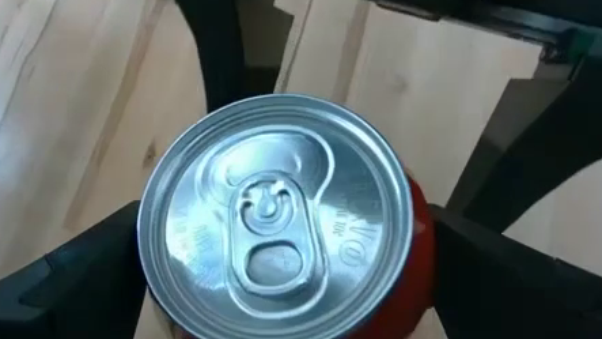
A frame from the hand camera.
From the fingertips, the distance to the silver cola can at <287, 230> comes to 1.0 in.
